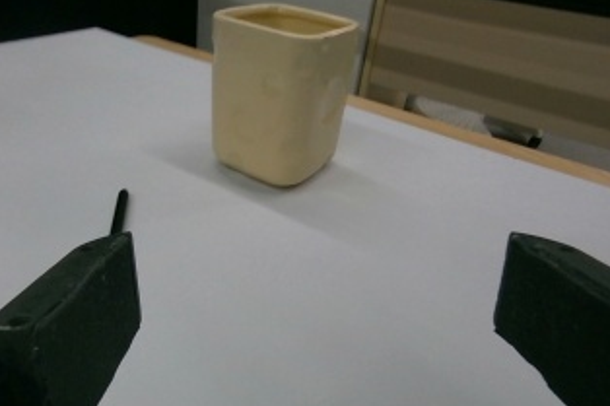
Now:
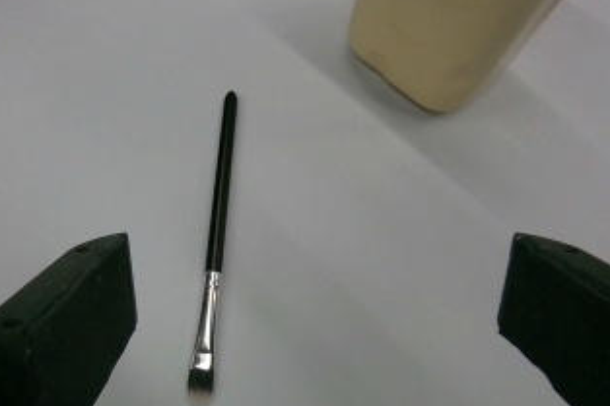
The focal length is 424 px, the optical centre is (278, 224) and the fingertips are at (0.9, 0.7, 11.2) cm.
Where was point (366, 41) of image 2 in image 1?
[224, 148]
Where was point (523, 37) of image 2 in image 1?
[323, 124]
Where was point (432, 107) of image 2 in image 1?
[280, 183]
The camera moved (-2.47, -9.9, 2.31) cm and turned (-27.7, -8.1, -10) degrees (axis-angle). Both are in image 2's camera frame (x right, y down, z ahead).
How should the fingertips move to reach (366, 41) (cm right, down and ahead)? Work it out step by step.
Same point in image 1: (224, 148)
Lens distortion: small
Without the rotation = (224, 148) rotated by (27.7, 8.1, 10) degrees = (318, -109)
Parallax in y = -109 − 41 = -150 px
Pixels from centre = -109 − 224 = -333 px
Depth = (focal length × move down − pixels from centre × move ahead) / parallax = (424 × (-9.9) − (-333) × 2.31) / (-150) = (-4197.6 − (-769.23)) / (-150) = -3428.37 / (-150) = 22.9 cm
Right of the camera = (x − centre x) × depth / focal length = (366 − 278) × 22.9 / 424 = 4.8 cm
Down from the camera = (y − centre y) × depth / focal length = (41 − 224) × 22.9 / 424 = -9.9 cm
Offset = (right, down, depth) − fingertips = (4.8, -9.9, 22.9) − (0.9, 0.7, 11.2) = (3.9, -10.6, 11.7) cm
Between the fingers? no
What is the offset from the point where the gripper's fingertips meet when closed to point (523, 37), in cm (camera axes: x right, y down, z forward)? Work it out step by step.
Same point in image 1: (323, 124)
Lens distortion: small
Without the rotation = (323, 124) rotated by (27.7, 8.1, 10) degrees = (453, -132)
Parallax in y = -132 − 37 = -169 px
Pixels from centre = -132 − 224 = -356 px
Depth = (focal length × move down − pixels from centre × move ahead) / parallax = (424 × (-9.9) − (-356) × 2.31) / (-169) = (-4197.6 − (-822.36)) / (-169) = -3375.24 / (-169) = 20.0 cm
Right of the camera ≈ 11.7 cm
Down from the camera ≈ -8.9 cm
Offset = (right, down, depth) − fingertips = (11.7, -8.9, 20.0) − (0.9, 0.7, 11.2) = (10.8, -9.6, 8.8) cm
Between the fingers? no
